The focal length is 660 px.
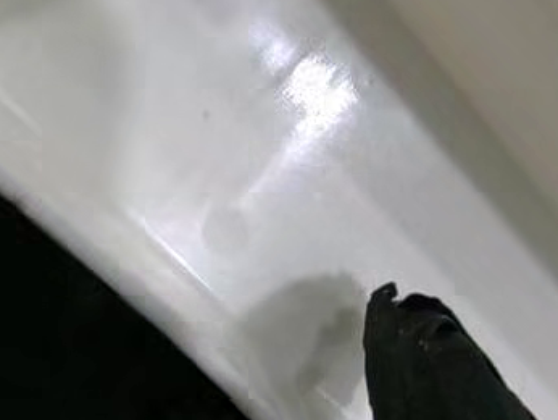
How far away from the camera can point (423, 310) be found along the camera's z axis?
90 millimetres

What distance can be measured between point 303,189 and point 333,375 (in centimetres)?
3.4

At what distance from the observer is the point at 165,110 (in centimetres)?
10.7

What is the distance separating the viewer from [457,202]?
0.132 metres

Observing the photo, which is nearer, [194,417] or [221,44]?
[194,417]

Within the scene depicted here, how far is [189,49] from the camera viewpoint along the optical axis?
0.109 m

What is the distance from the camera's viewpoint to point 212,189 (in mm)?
111

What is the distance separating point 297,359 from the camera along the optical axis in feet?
0.378

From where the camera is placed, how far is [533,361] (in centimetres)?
13.8

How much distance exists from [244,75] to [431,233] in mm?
49

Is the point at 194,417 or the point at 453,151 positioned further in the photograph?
the point at 453,151

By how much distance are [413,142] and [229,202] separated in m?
0.039

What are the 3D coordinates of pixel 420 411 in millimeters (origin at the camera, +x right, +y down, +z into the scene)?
(15, 21, 67)

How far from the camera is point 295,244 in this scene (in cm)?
11.8

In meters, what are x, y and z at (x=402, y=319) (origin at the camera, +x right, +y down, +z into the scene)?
(0.017, 0.015, 0.089)

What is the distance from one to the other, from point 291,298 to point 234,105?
3.6 cm

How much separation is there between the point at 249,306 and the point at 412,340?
3.9 cm

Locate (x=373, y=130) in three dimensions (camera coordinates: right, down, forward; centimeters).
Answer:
(1.7, -1.5, 12.4)

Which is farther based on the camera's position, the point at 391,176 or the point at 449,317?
the point at 391,176

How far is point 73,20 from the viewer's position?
0.106 meters
